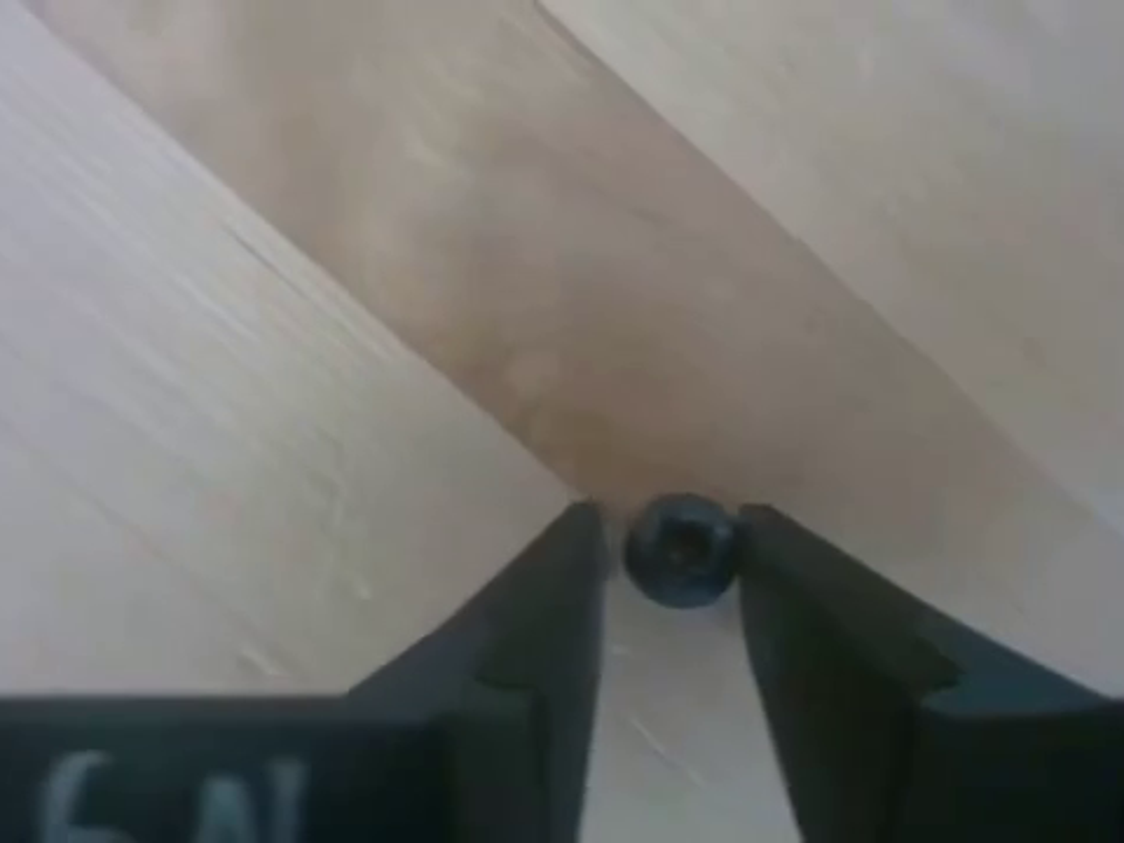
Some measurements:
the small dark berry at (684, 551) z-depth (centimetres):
9
